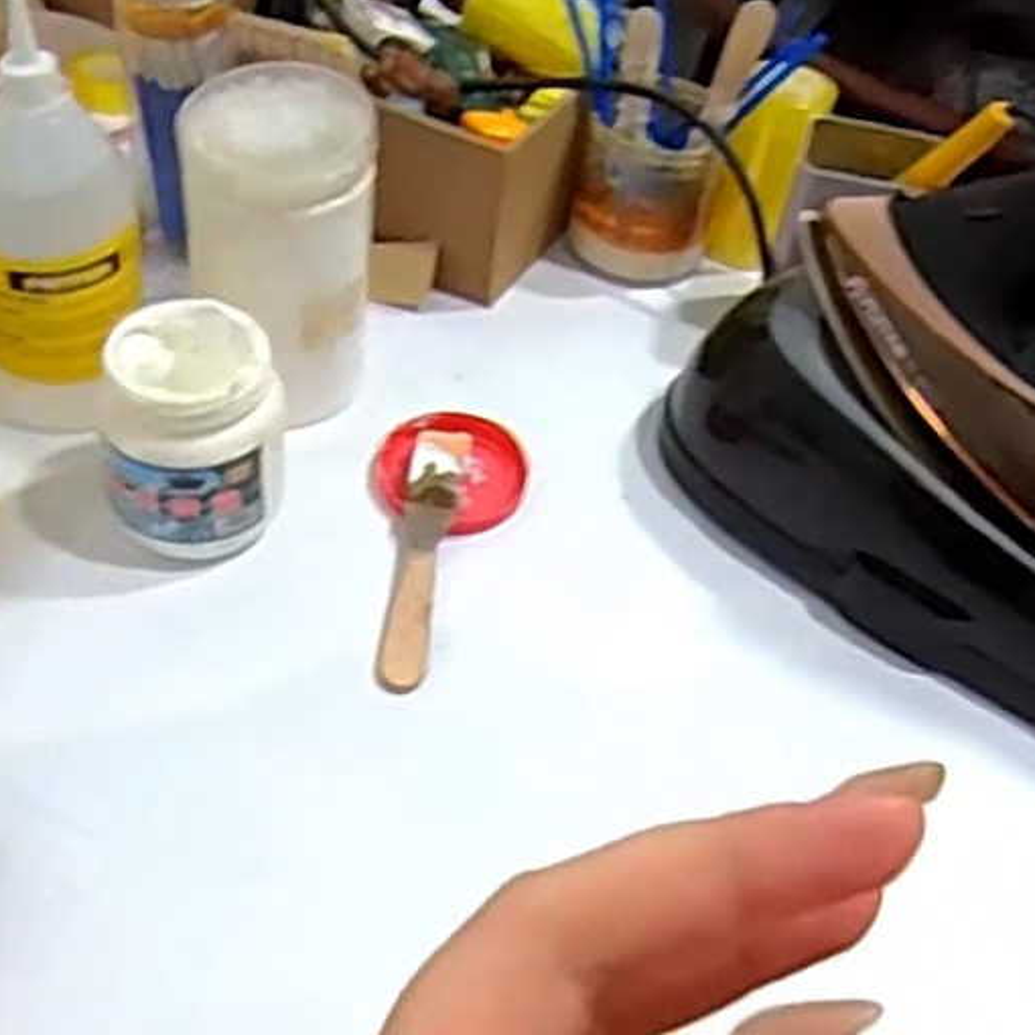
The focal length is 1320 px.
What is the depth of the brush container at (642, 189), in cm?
74.3
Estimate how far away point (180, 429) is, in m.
0.531
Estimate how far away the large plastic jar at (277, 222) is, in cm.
62.0
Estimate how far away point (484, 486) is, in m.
0.621
